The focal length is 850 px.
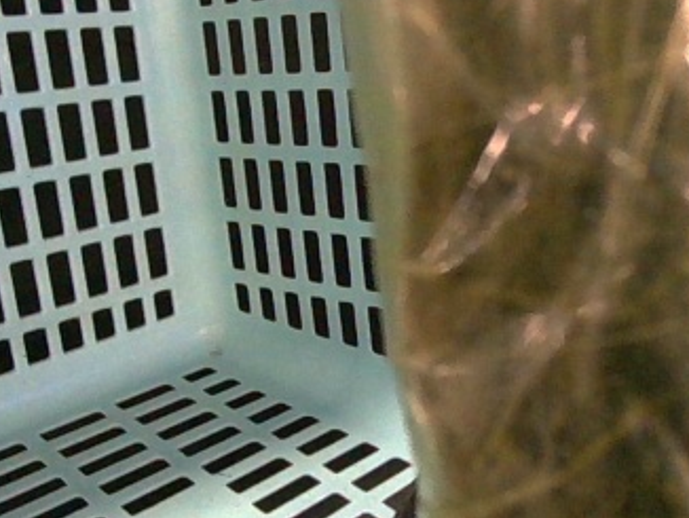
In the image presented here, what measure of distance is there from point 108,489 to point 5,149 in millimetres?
132

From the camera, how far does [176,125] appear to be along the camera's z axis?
1.156 feet

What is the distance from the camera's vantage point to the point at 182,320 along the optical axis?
367 mm

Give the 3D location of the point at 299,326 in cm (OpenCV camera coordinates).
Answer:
(-1.8, 2.7, 34.4)

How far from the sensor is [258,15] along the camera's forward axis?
30.8 centimetres

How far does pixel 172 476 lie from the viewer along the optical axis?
29.4cm

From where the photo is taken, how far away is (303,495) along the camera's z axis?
10.91 inches

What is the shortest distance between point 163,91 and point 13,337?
0.109 metres

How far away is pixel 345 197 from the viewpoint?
305mm

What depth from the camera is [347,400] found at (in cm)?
31.9

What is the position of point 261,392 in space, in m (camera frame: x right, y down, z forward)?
(-0.032, 0.052, 0.337)

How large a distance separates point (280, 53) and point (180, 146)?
72 mm

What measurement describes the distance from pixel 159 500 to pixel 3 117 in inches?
5.89

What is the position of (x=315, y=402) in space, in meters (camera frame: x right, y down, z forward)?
(-0.010, 0.054, 0.323)

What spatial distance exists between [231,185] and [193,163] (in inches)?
0.84

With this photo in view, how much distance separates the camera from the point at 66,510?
0.280 metres

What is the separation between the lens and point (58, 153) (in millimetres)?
337

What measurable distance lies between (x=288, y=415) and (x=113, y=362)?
0.077m
